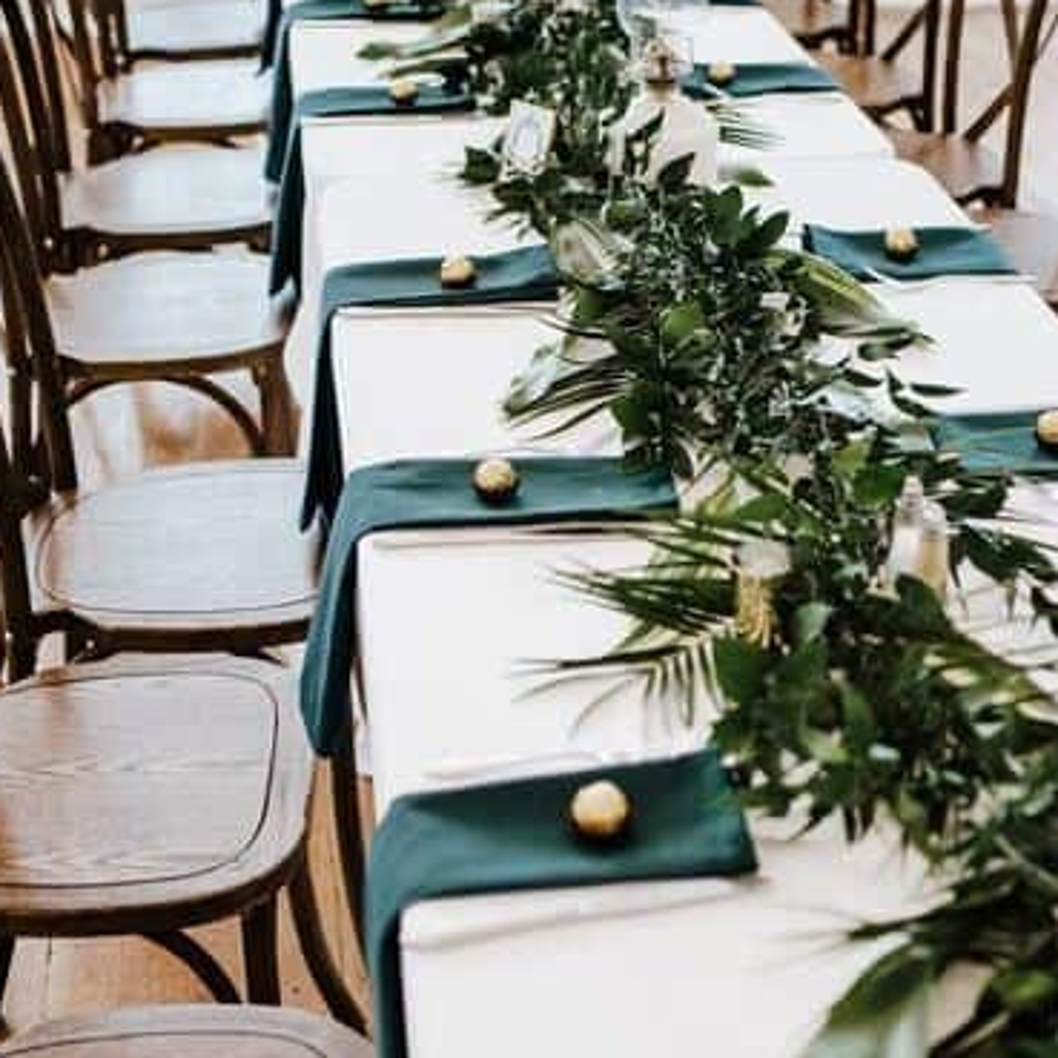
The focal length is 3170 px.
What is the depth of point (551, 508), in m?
3.025
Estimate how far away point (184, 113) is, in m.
5.358
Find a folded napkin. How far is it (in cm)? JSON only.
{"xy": [526, 858], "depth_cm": 254.6}
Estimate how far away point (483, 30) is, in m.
4.377
